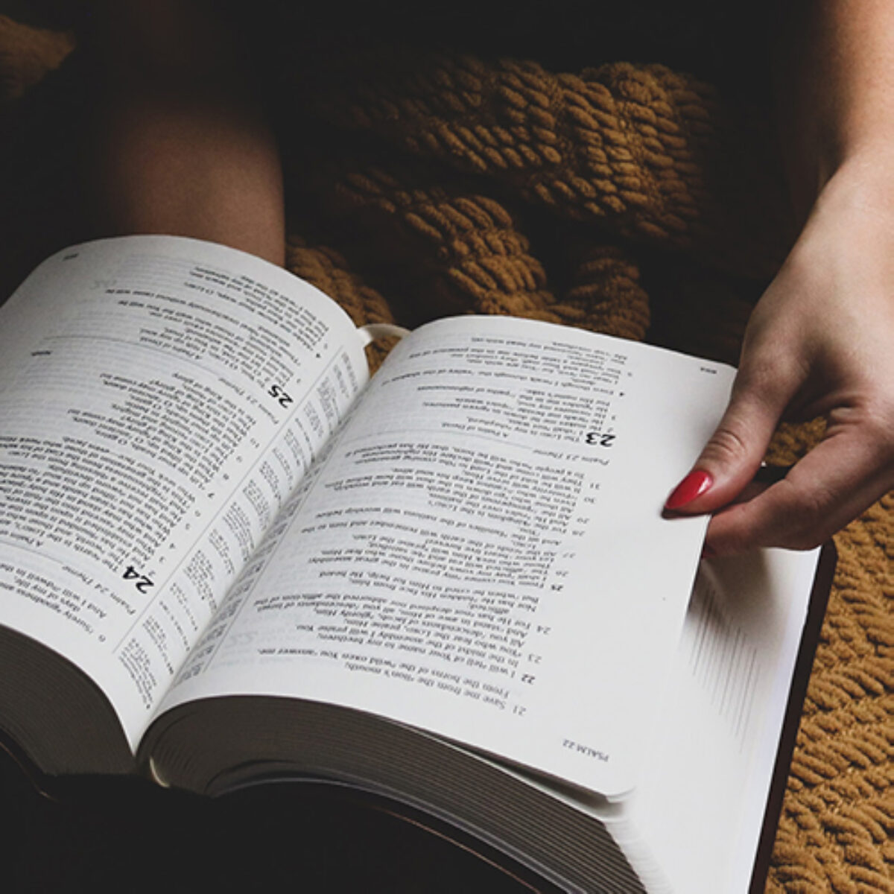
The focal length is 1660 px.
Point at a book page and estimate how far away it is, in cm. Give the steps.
Position in the image: (486, 550)
Edge pixels: (169, 702), (728, 371)
Span in pixels = sqrt((728 - 169)**2 + (702 - 371)**2) = 650 px
Real span ~ 22.0 cm
Distance from the camera = focal length * real span / span in pixels = 1660 * 22.0 / 650 = 56.2 cm
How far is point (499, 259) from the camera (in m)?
0.749
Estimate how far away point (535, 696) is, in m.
0.516
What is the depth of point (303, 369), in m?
0.665
